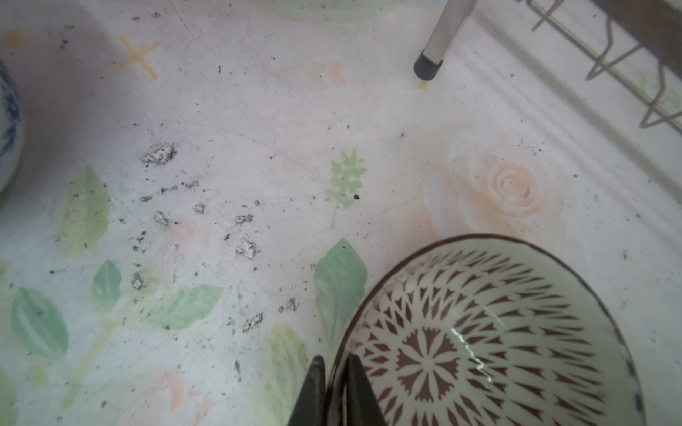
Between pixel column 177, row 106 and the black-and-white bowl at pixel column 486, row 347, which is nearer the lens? the black-and-white bowl at pixel column 486, row 347
